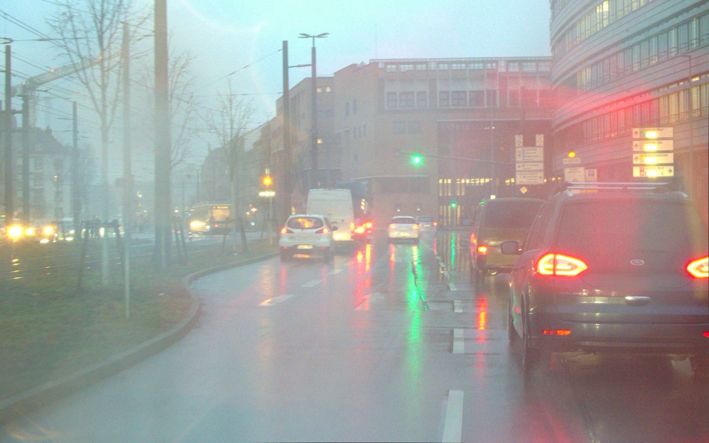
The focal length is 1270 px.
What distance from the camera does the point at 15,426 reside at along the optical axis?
852 centimetres

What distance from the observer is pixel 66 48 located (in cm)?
2109

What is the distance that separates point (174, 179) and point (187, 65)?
4190mm

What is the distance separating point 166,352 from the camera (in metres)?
13.1

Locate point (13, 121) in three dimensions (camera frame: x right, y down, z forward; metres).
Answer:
(-17.05, -4.78, 63.63)

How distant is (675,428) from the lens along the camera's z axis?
10.6 m

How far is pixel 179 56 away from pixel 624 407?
79.5ft

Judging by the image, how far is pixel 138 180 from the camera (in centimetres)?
1560

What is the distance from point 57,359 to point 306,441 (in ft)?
13.5

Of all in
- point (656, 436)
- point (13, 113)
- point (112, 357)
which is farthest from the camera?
point (13, 113)

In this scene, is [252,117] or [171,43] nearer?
[171,43]

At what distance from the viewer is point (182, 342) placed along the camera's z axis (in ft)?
46.0

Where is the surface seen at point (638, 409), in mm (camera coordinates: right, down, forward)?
(2392, 1600, 10569)

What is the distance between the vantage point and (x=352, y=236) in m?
48.9

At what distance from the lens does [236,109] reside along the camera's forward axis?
1759 inches

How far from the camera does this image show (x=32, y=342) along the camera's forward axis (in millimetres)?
13701

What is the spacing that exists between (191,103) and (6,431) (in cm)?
2547

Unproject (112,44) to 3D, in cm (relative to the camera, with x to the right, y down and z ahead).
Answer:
(-408, -291, 2150)

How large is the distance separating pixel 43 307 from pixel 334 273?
75.7ft

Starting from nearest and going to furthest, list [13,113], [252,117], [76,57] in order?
[76,57] → [252,117] → [13,113]

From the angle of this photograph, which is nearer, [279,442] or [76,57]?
[279,442]

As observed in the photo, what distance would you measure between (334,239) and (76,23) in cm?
2139

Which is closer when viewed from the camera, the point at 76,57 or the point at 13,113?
the point at 76,57
